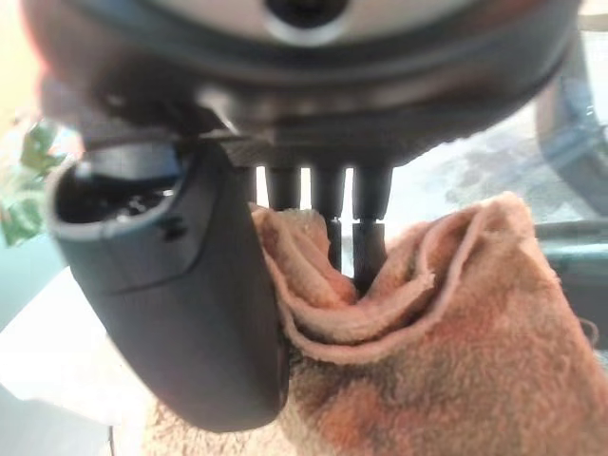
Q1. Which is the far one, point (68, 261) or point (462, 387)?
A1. point (462, 387)

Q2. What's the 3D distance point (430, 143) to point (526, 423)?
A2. 3.2in or so.

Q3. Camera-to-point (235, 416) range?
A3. Maybe 2.7in.

